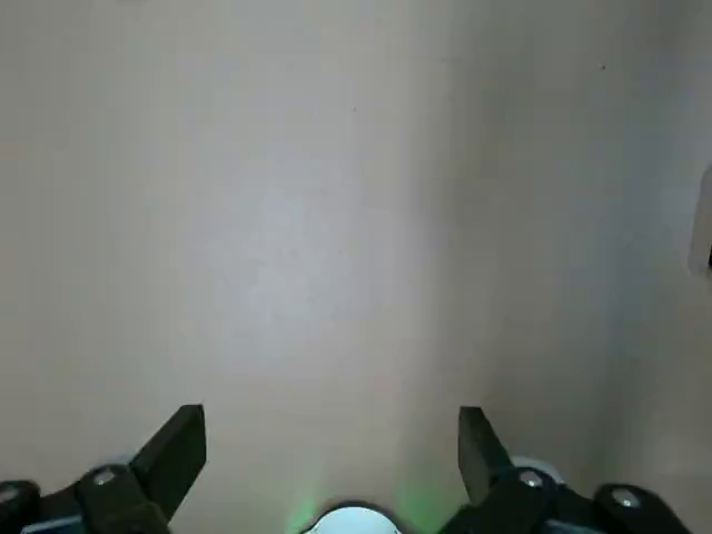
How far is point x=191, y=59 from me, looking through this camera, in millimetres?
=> roughly 518 mm
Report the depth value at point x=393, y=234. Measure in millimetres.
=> roughly 565 mm
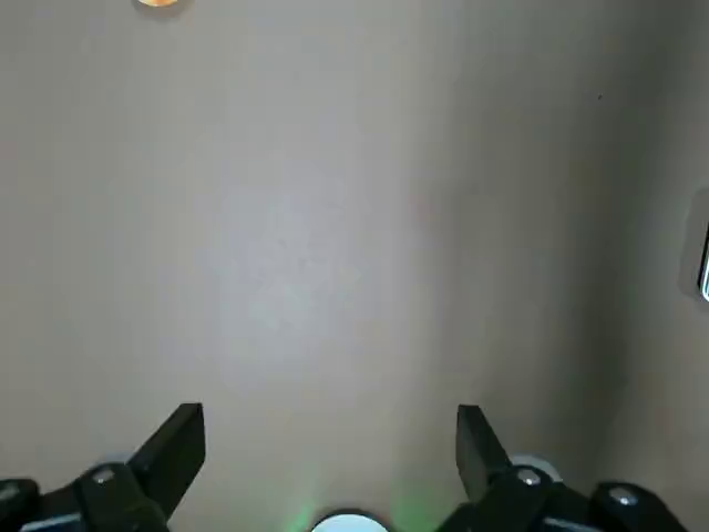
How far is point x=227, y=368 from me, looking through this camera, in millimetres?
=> roughly 633 mm
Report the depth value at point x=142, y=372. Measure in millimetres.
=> roughly 639 mm
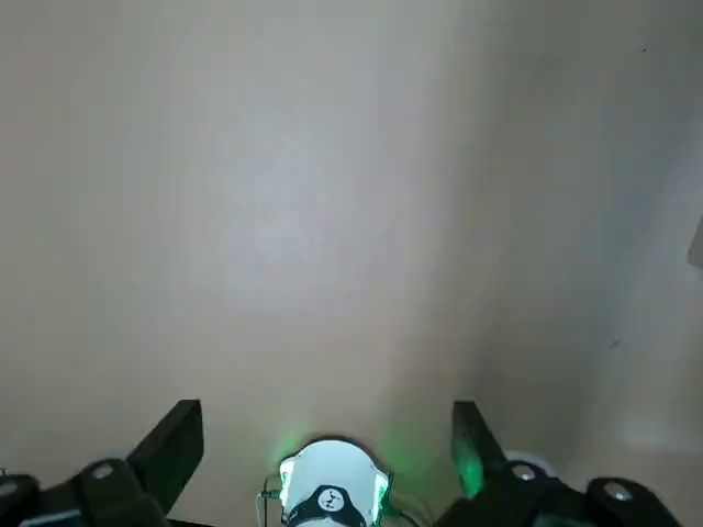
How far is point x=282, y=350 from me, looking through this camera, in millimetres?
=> roughly 669 mm
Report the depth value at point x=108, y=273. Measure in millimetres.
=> roughly 643 mm
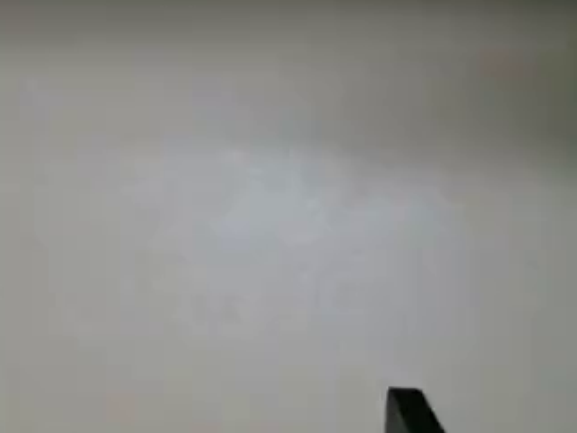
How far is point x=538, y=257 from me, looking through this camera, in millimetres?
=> roughly 604 mm
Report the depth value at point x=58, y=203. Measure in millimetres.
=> roughly 500 mm
